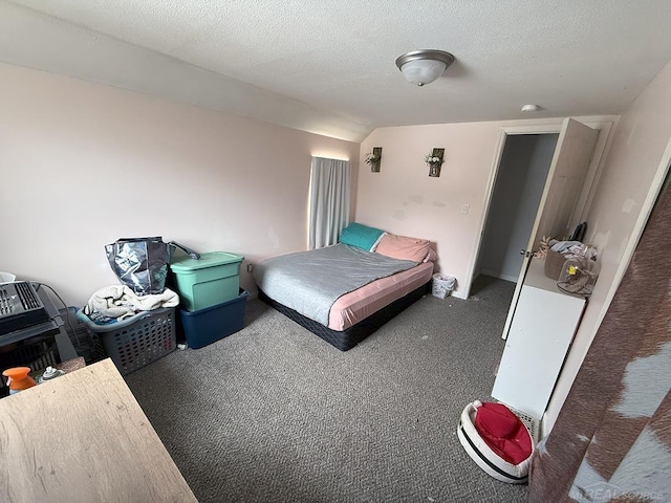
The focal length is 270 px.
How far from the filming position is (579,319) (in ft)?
4.99

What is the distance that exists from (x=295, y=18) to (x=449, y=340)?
8.38 ft

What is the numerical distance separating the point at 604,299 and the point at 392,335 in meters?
1.55

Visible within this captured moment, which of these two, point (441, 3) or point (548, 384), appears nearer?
point (441, 3)

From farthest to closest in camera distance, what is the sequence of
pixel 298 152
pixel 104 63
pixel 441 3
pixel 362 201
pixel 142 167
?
pixel 362 201
pixel 298 152
pixel 142 167
pixel 104 63
pixel 441 3

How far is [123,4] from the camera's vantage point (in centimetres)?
116

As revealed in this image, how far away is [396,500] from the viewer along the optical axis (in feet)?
4.00

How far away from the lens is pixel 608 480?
683 millimetres

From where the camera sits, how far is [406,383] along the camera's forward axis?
1911mm

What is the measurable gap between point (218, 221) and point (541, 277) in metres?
2.68

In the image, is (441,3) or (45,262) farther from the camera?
(45,262)

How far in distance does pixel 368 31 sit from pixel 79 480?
1793 mm

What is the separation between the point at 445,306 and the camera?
3.11m

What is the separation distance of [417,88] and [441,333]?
6.92ft

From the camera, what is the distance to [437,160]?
3.18 metres

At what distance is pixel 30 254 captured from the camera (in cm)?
168

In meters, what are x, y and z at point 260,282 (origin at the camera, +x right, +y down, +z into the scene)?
(-0.78, 0.32, 2.78)

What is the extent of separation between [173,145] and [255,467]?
229 centimetres

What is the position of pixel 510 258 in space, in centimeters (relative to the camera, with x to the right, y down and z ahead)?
(266, 10, 405)

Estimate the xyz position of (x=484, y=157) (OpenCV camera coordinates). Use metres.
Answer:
(1.65, -1.03, 2.93)

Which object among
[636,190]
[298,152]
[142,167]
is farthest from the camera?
[298,152]

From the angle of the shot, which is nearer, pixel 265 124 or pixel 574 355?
pixel 574 355

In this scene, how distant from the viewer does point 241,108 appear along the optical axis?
2.41 m
